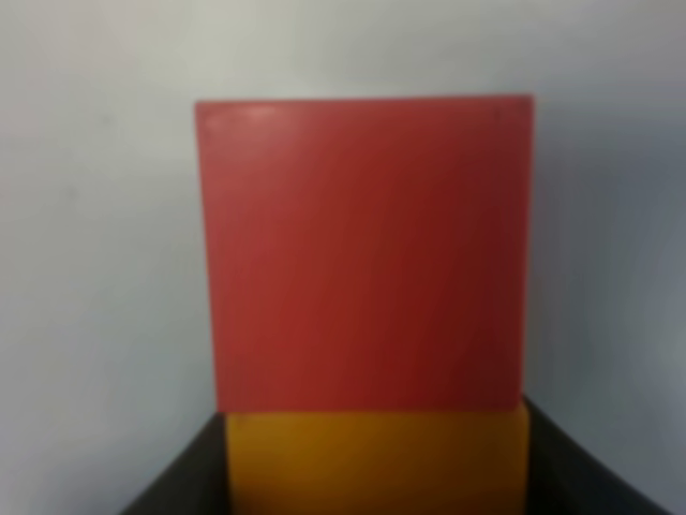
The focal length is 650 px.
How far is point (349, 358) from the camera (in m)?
0.087
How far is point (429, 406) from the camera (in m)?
0.089
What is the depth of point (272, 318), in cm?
8.7
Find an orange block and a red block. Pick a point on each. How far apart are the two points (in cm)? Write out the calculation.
Orange block: pixel (351, 464), depth ~ 9.1 cm
Red block: pixel (366, 220), depth ~ 8.4 cm
Difference in the image plane ~ 3.3 cm
Depth difference = 9.1 - 8.4 = 0.7 cm
Straight-line distance = sqrt(difference in the image plane**2 + depth difference**2) = sqrt(3.3**2 + 0.7**2) = 3.4 cm
